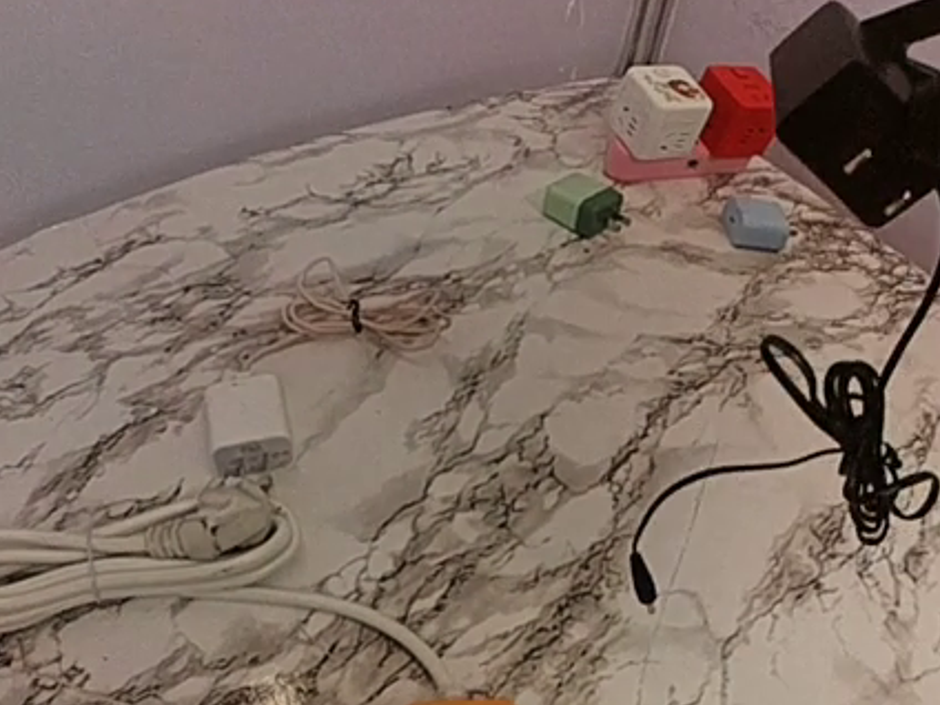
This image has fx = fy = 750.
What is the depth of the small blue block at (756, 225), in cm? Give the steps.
Real size: about 5.1 cm
Edge pixels: (723, 225), (788, 225)
Size in the image = 788 - 723 = 65 px
Depth = focal length * real size / size in the image = 750 * 5.1 / 65 = 58.8 cm
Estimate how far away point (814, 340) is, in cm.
50.5
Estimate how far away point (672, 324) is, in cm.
48.3
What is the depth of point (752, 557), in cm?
37.4
